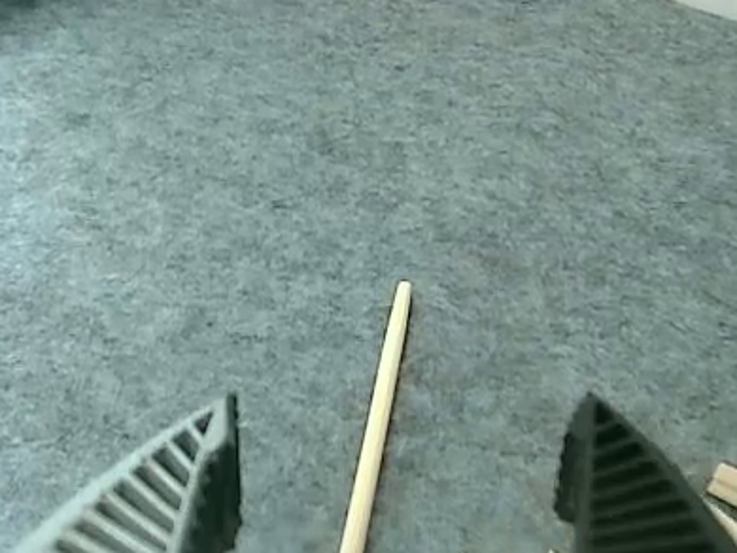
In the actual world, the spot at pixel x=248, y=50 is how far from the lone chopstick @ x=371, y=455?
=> Looks like 20 centimetres.
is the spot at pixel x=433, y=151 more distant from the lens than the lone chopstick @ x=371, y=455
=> Yes.
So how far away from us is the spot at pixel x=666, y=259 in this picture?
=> Maybe 30 centimetres.
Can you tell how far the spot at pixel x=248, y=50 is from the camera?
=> It's 36 centimetres away.
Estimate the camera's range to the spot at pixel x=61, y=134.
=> About 31 centimetres.
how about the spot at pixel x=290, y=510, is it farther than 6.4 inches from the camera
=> Yes.
